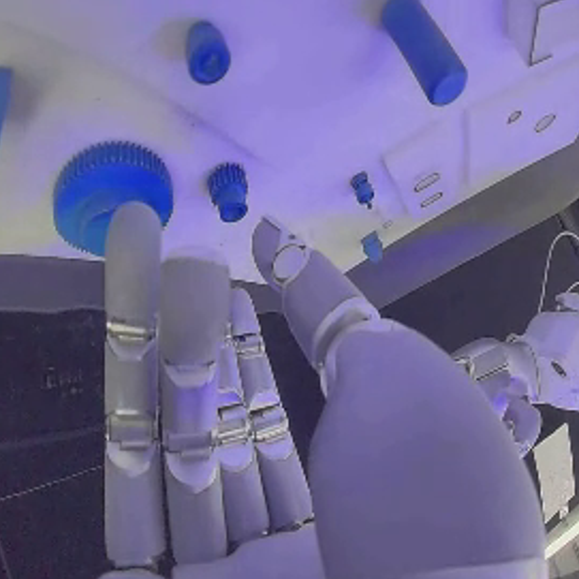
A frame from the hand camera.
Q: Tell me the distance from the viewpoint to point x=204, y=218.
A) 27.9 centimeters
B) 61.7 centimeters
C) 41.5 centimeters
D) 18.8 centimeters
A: D
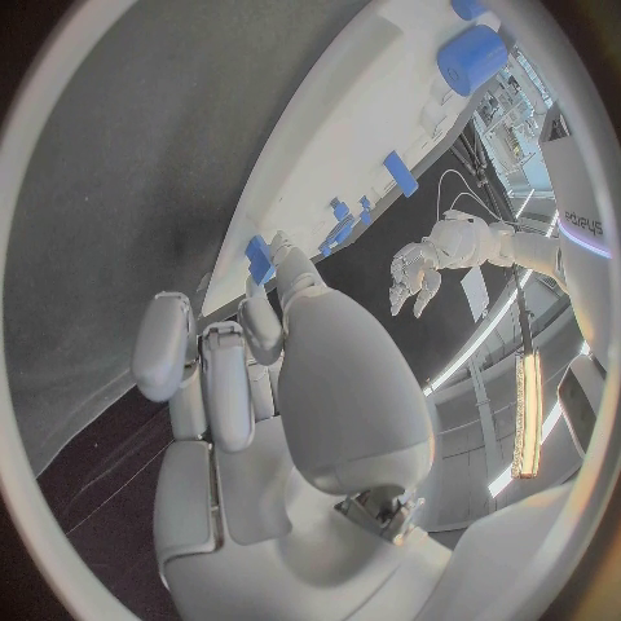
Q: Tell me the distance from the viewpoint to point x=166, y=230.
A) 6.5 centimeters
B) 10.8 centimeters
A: A
